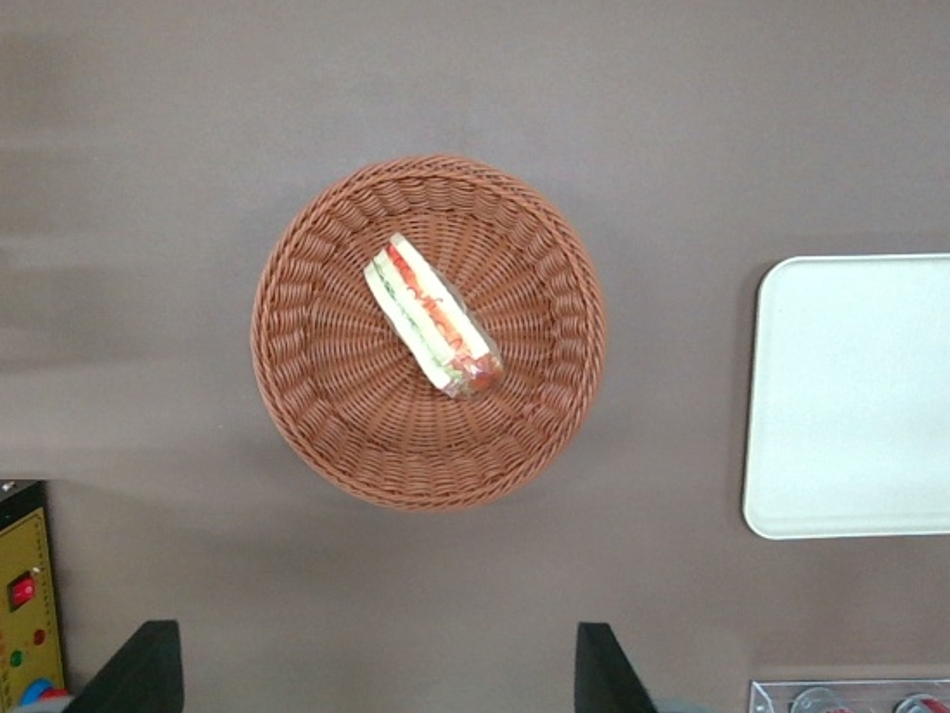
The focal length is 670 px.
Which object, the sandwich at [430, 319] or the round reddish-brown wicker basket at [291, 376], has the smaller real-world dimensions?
The sandwich
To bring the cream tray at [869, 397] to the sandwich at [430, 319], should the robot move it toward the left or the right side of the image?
Left
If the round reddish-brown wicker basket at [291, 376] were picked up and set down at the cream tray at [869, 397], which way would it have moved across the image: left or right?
Right
